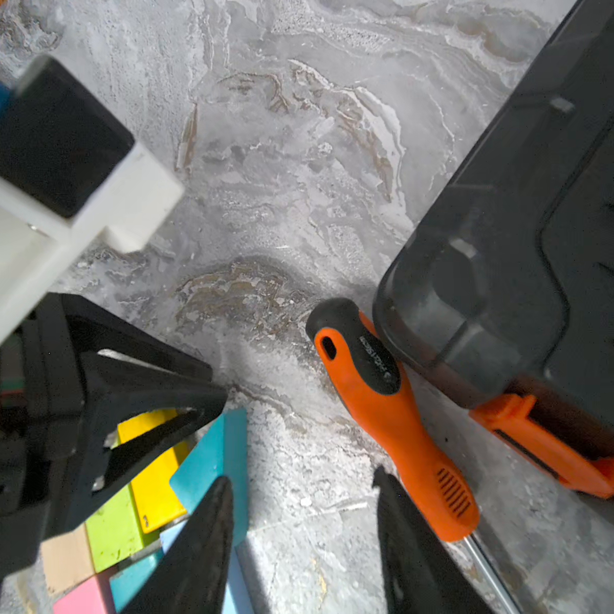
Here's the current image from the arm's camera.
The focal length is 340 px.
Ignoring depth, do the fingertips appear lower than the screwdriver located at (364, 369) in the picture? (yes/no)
yes
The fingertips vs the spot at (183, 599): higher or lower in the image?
higher
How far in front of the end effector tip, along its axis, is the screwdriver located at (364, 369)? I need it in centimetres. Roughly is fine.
6
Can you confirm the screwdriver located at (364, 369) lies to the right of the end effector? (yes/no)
yes
